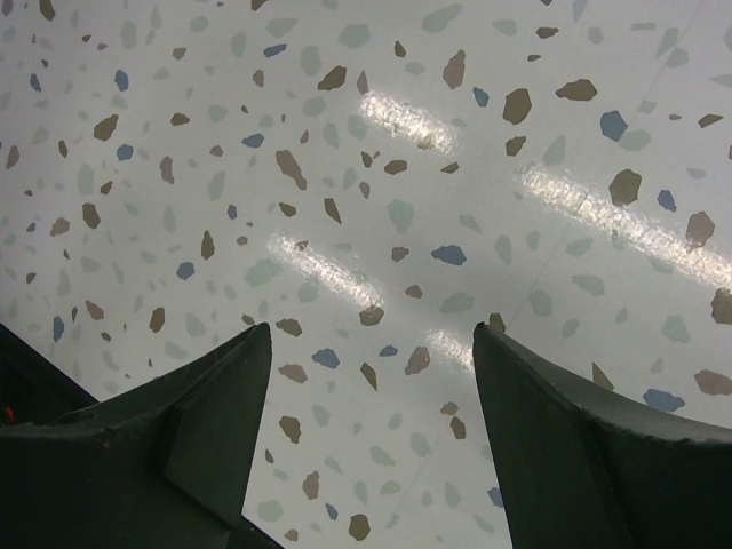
Find the distance between point 318,389 and the camera. Report lengths in inches. Format: JSON
=> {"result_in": 11.5}
Is it the case that point 452,364 is closer to the camera than point 156,188? Format: JSON
=> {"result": true}
Please estimate how far point 318,480 lies from point 618,164. Report lengths in inches. Format: JSON
=> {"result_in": 10.3}
What's the depth to point 551,323? Report lengths in inches. Format: JSON
=> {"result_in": 9.7}
